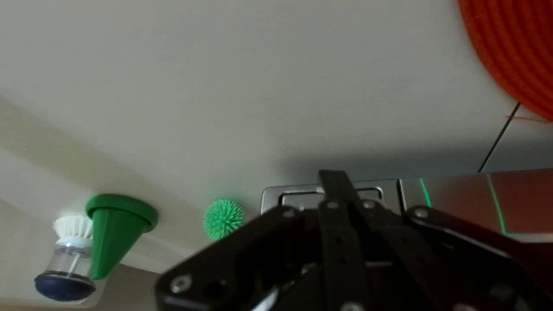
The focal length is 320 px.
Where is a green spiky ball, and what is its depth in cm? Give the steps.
Pixel: (224, 218)
Edge pixels: (204, 228), (241, 206)
Size in the image = √((241 - 204)² + (228 - 206)²) = 43 px
Actual size ≈ 3.8 cm
Distance from the camera = focal length × actual size / size in the image = 320 × 3.8 / 43 = 28.3 cm
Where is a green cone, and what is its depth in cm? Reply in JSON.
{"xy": [116, 233], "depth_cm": 30.2}
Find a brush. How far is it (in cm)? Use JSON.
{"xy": [71, 259], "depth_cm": 33.3}
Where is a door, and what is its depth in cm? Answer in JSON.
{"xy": [457, 201], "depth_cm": 18.5}
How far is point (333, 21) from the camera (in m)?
0.144
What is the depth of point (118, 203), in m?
0.305
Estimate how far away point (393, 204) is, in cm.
18.6
